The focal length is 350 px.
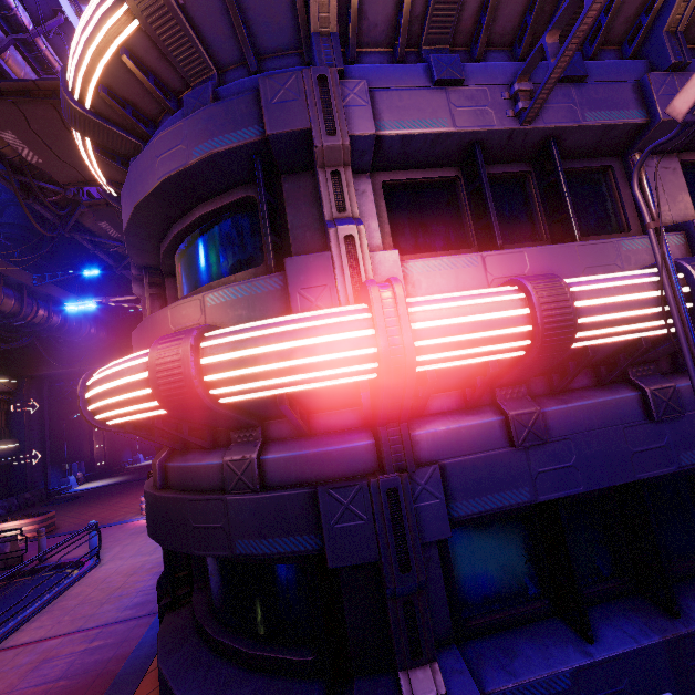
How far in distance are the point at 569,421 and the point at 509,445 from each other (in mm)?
825

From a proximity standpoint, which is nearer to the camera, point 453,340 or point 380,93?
point 453,340

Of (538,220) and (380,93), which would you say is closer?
(380,93)

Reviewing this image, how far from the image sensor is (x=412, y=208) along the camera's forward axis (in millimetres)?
5192

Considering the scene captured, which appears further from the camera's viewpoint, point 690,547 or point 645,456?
point 690,547

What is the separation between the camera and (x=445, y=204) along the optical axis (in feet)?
17.3

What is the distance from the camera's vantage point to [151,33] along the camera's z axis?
4.34 meters

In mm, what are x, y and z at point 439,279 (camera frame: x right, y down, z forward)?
(1118, -824, 4295)

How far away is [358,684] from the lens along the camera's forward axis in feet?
12.2

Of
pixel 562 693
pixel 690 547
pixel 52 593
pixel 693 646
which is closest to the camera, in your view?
pixel 562 693

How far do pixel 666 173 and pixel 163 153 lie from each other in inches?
293

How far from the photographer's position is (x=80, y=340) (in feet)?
79.0

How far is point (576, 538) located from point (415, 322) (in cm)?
398

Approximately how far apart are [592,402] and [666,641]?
2.71 m

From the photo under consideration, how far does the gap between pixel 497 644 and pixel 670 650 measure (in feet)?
6.12

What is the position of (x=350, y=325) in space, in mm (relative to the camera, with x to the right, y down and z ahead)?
(25, -195, 3200)

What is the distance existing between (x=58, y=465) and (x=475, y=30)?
3879 centimetres

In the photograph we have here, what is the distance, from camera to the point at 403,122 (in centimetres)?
457

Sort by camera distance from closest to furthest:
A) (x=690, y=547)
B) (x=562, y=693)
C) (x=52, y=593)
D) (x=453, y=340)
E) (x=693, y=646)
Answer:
(x=453, y=340) < (x=562, y=693) < (x=693, y=646) < (x=690, y=547) < (x=52, y=593)

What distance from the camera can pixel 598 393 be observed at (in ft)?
14.5

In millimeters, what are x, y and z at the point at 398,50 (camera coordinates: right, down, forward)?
(683, -3946, 4720)

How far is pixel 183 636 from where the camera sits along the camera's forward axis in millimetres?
5229

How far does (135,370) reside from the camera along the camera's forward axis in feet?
12.0
